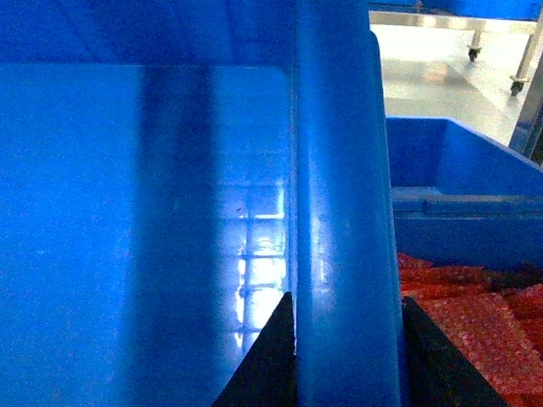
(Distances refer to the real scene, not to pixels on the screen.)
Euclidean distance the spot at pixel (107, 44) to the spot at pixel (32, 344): 175 mm
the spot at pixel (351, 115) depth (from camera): 85 mm
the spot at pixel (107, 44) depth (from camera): 263 mm
